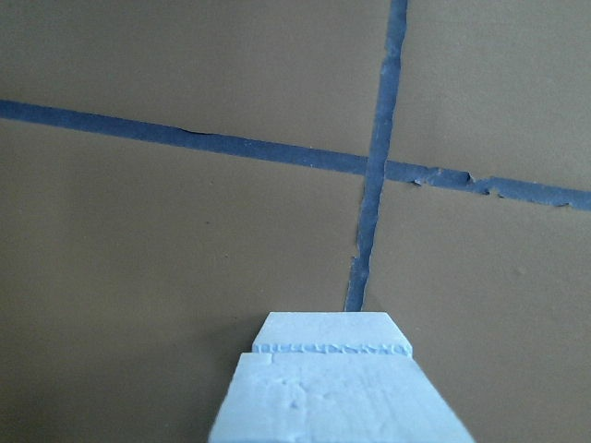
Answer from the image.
Prompt: Give me the depth of pixel (209, 184).
Response: roughly 0.222 m

Prompt: Depth reading at pixel (63, 68)?
Response: roughly 0.225 m

Prompt: Find the distance between pixel (486, 43) and the camera.
Response: roughly 0.221 m

Prompt: Depth estimate for pixel (94, 36), please.
Response: roughly 0.225 m

Prompt: So how far away from us is pixel (111, 276) in this picture?
Response: roughly 0.222 m

Prompt: How far away does pixel (135, 168) sit from the point where this was shot?
Response: roughly 0.223 m

Prompt: How far off is pixel (293, 50) from whoever took this picture?
Response: roughly 0.223 m

Prompt: What is the direct line distance between pixel (94, 36) and pixel (135, 168)?
Response: roughly 0.073 m

